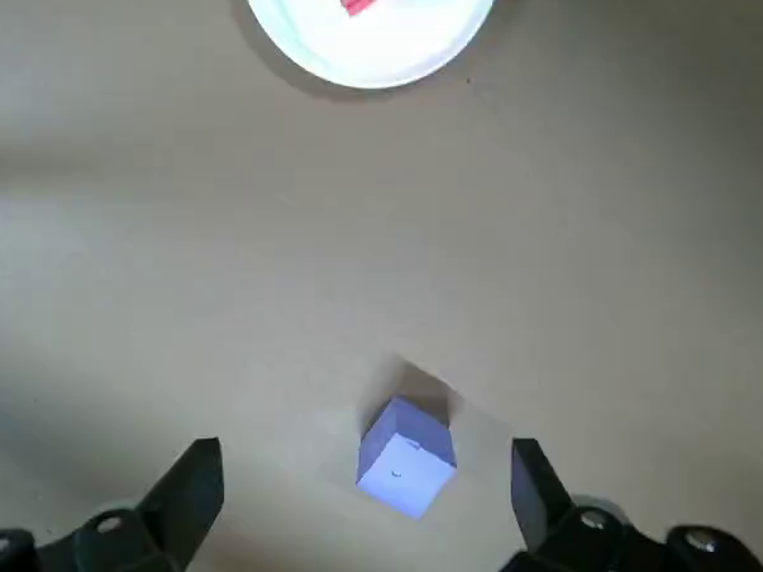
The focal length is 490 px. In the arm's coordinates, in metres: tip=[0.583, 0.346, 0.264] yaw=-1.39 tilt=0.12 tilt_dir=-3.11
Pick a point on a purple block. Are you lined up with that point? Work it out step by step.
Purple block: pixel (409, 463)
Going straight down, the gripper lands at: (393, 265)
Gap right in the picture ≈ 0.013 m
Gap up in the picture ≈ -0.146 m
Picture right, in the arm's axes = (cos(yaw), sin(yaw)) = (cos(-1.39), sin(-1.39)) = (0.180, -0.984)
Picture up, in the arm's axes = (-sin(yaw), cos(yaw)) = (0.984, 0.180)
Move = gap right × picture right + gap up × picture up = 0.013 × (0.180, -0.984) + (-0.146) × (0.984, 0.180) = (-0.141, -0.039) m
Target = tip + move = (0.583, 0.346) + (-0.141, -0.039) = (0.442, 0.307) m
Distance to move = √((-0.141)² + (-0.039)²) = 0.146 m
Lined up (within 0.02 m)? 0.146 ≥ 0.02, so no
